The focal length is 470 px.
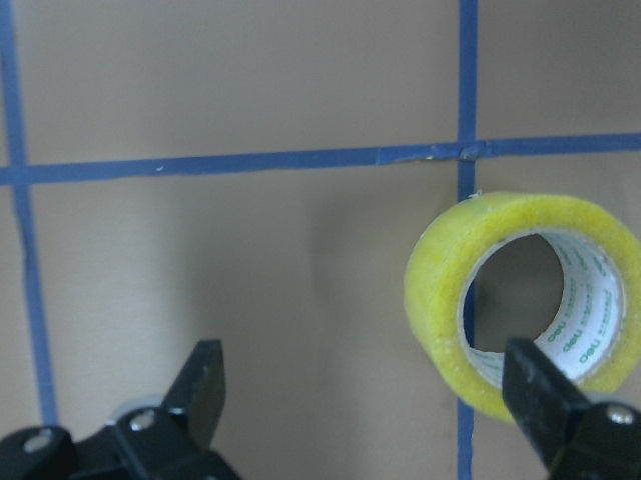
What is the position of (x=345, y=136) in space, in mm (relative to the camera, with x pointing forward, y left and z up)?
(256, -9, 56)

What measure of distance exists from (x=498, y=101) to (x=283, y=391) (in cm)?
20.3

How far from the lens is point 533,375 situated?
12.2cm

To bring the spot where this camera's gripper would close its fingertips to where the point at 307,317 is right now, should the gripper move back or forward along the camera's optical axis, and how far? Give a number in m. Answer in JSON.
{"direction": "forward", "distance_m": 0.107}

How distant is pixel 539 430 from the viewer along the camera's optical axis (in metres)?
0.118

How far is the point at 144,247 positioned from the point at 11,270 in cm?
7.4

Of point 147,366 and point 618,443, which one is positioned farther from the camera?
point 147,366

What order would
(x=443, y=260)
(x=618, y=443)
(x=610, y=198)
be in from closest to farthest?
(x=618, y=443)
(x=443, y=260)
(x=610, y=198)

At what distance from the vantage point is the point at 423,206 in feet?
0.863

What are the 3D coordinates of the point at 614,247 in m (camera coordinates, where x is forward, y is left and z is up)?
(0.222, -0.136, -0.004)

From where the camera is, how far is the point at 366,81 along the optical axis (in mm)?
253

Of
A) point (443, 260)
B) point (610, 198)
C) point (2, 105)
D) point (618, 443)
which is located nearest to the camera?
point (618, 443)

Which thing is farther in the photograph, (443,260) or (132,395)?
(132,395)

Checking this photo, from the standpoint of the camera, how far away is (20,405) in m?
0.265

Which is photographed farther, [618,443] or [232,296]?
[232,296]

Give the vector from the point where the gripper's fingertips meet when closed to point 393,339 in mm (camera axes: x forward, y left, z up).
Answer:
(112, -26, -20)

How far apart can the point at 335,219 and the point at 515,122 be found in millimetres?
114

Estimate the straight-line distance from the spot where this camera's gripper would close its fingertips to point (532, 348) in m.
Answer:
0.054

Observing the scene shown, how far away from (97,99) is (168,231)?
3.08 inches

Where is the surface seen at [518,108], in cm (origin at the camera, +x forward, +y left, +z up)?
(25.9, -10.5, 7.2)

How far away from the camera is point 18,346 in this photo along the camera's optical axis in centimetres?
26.1

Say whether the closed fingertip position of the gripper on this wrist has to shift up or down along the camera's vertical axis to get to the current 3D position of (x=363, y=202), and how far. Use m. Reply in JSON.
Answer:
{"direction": "up", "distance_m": 0.059}

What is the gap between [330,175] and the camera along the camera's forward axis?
258 mm

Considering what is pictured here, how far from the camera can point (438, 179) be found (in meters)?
0.262

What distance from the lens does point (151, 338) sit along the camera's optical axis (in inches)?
10.39

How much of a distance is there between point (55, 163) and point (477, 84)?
0.231 metres

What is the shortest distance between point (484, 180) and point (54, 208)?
23.6cm
